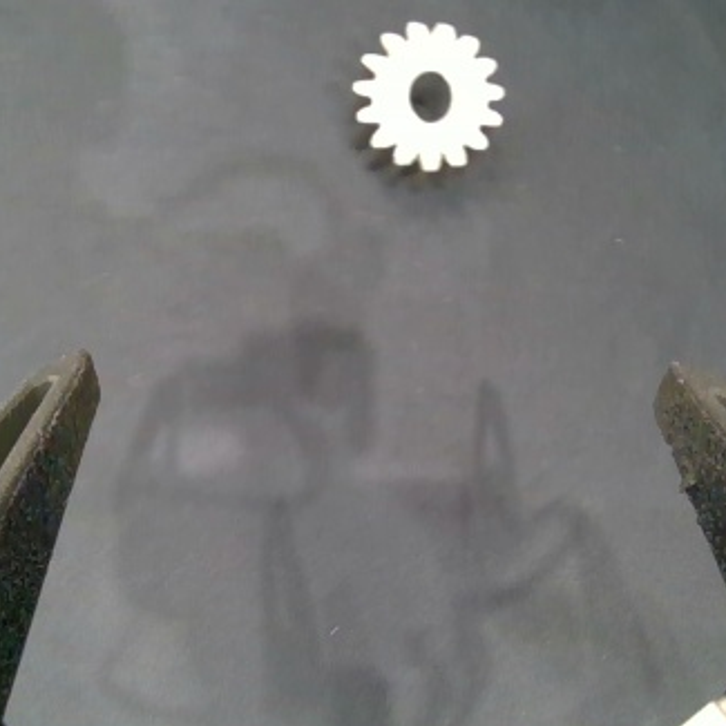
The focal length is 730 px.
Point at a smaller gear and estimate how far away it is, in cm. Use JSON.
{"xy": [430, 54], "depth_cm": 21.0}
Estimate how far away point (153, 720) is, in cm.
24.4
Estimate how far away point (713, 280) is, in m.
0.249
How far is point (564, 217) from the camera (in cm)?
24.2
